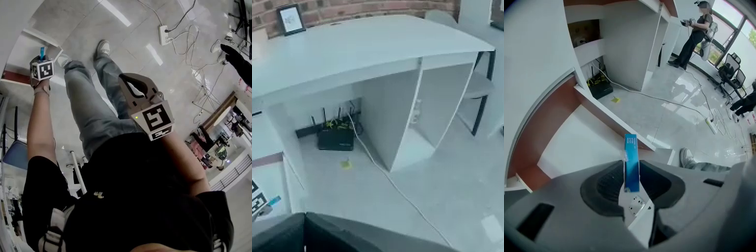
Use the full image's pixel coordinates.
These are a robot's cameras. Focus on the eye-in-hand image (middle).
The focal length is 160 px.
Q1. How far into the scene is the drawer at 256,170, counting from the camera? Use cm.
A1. 53.4

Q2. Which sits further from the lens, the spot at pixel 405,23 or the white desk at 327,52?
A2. spot at pixel 405,23

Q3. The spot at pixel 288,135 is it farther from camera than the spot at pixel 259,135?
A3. yes

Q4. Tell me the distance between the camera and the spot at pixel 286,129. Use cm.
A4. 65.0

